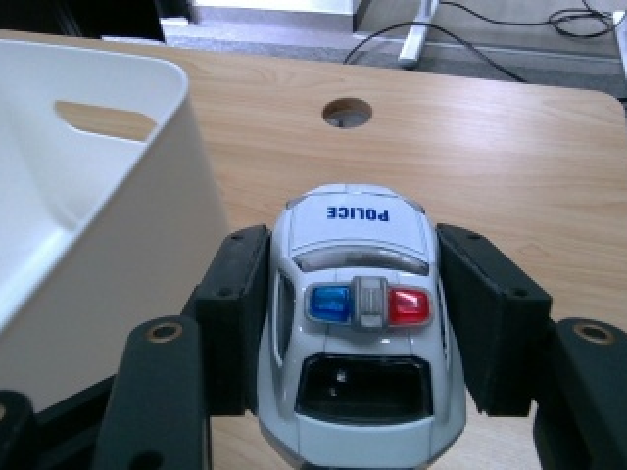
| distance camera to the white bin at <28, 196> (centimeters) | 31.5 |
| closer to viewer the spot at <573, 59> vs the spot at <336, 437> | spot at <336, 437> |
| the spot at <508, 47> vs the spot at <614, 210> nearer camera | spot at <614, 210> |
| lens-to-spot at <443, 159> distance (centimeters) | 37.1 |
